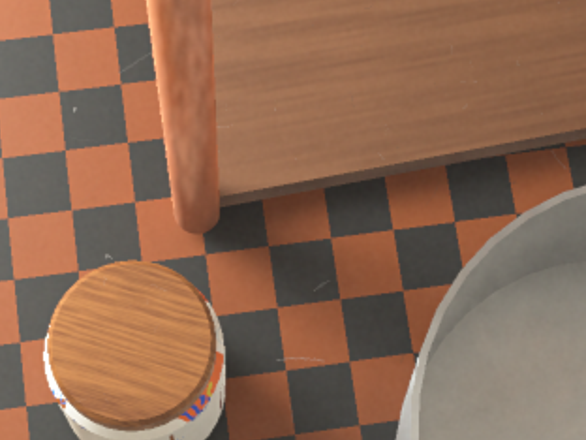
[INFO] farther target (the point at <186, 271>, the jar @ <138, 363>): point at <186, 271>
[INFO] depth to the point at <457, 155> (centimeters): 81.4
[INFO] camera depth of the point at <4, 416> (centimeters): 79.0
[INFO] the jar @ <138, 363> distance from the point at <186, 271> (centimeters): 11.8
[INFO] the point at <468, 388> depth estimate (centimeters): 79.4
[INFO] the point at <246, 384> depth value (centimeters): 79.6
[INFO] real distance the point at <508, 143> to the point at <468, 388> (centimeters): 11.1
